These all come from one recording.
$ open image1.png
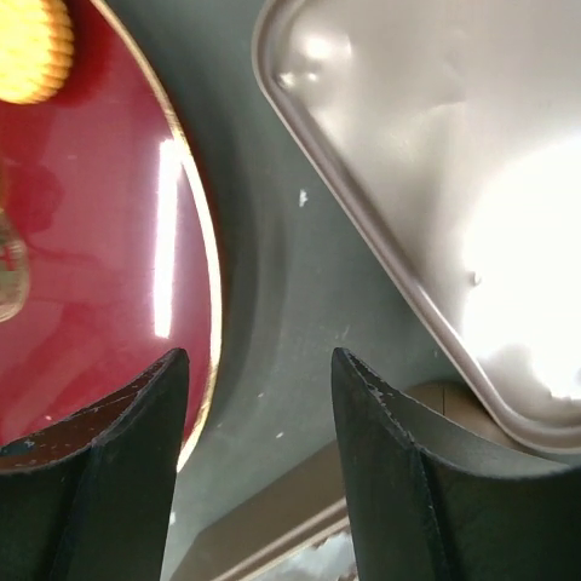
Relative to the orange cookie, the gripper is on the right.
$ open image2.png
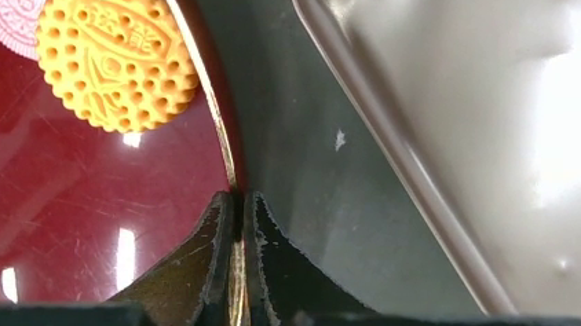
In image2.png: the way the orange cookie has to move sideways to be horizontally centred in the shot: right.
